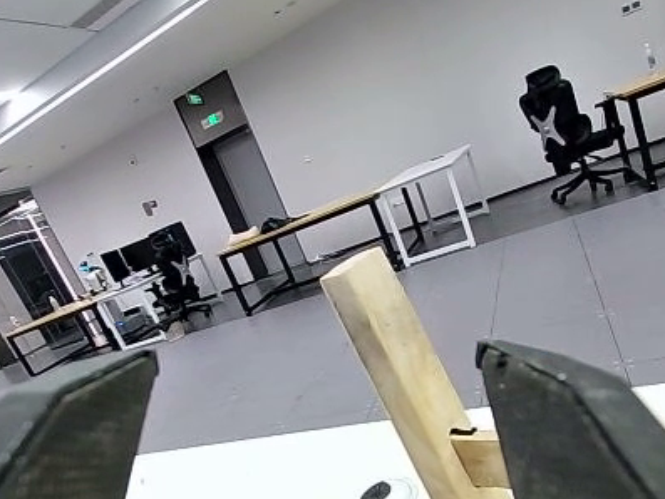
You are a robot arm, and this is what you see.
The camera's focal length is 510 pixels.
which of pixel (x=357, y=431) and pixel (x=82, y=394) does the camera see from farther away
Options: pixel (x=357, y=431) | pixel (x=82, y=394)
pixel (x=357, y=431)
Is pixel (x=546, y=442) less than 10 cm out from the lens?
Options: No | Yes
Yes
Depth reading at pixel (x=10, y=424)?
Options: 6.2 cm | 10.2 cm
6.2 cm
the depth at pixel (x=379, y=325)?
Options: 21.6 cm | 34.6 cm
21.6 cm
